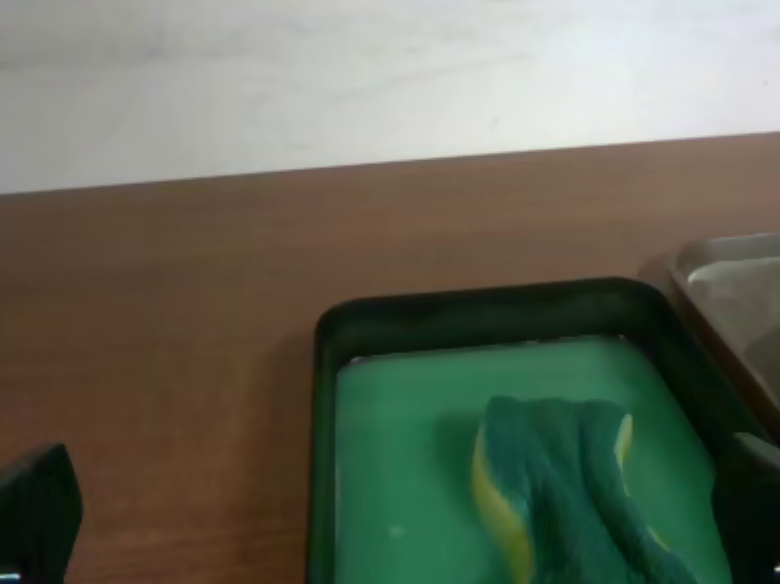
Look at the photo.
Input: Would the hand remain short of the sponge at (561, 505) following a 200 mm forward move along its axis? Answer yes or no.
Output: no
Input: Determine the left-right offset of the sponge at (561, 505) from the fingertips. I need it in millimetres. No need to be exact.
Output: right: 63 mm
